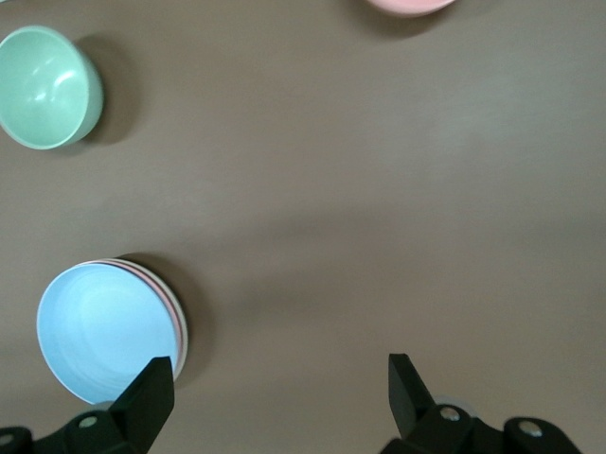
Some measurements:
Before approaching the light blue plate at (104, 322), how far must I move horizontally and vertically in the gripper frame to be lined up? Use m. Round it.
0.25 m to the left / 0.10 m down

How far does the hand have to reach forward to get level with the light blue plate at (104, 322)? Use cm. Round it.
30 cm

